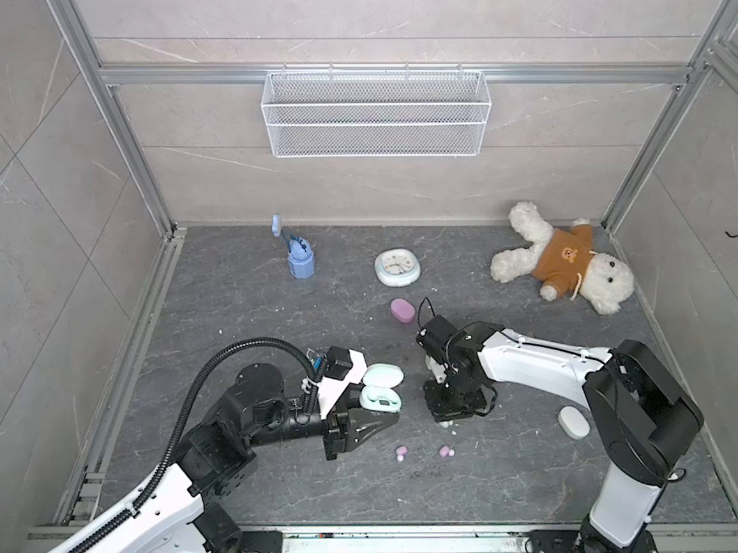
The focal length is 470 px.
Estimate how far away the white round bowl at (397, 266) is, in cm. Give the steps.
Real span ≈ 11.1 cm
Opposite edges: (373, 266), (421, 266)
Span in the image = 421 − 373 = 48 px
Distance = focal length × real span ÷ span in the image = 470 × 11.1 ÷ 48 = 108.7 cm
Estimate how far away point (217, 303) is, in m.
1.08
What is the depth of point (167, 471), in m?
0.52
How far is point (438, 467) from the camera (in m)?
0.84
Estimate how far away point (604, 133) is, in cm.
106.4
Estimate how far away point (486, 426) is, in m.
0.90
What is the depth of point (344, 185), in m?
1.17
